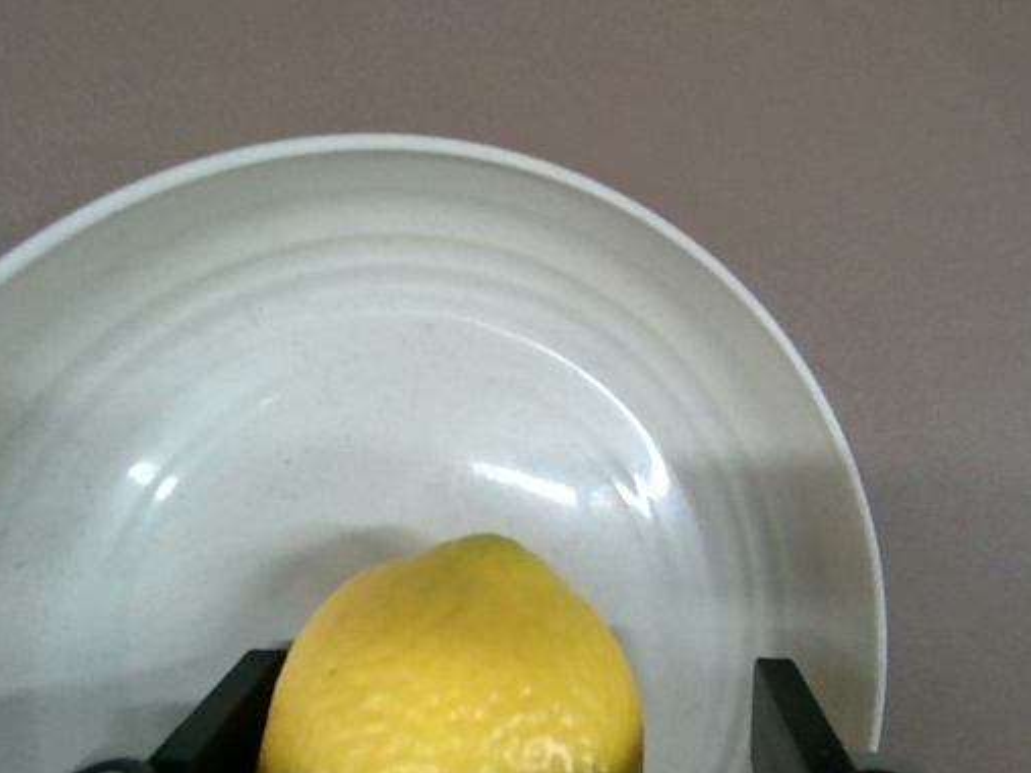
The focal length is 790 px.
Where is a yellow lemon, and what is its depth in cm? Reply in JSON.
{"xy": [446, 712], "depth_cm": 10.8}
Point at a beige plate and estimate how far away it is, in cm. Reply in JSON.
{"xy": [383, 346], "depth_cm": 15.8}
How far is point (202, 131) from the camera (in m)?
0.156
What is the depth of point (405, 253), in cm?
15.5
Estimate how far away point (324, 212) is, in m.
0.146
